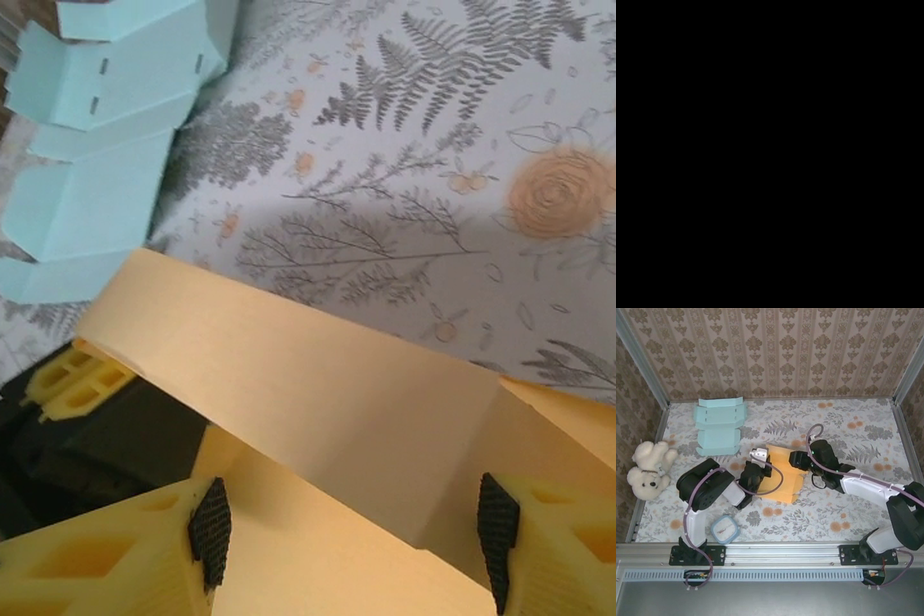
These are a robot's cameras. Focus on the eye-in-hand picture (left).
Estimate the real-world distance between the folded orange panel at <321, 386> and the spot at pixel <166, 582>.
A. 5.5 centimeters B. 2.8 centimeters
A.
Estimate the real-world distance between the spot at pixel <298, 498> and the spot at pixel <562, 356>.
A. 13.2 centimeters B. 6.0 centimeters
A.
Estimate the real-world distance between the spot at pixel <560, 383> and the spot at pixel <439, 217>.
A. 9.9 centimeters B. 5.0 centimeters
A.
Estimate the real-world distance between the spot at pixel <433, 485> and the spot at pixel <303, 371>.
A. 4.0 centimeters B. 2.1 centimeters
A.
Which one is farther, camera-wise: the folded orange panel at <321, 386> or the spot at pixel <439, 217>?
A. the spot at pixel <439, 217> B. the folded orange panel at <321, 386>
A.
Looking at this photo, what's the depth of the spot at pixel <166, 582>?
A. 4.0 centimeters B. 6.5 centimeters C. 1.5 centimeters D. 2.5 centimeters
B.
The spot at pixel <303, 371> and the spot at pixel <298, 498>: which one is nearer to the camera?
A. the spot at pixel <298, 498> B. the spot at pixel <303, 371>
B.
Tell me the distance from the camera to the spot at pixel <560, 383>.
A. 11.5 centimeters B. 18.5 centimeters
B.
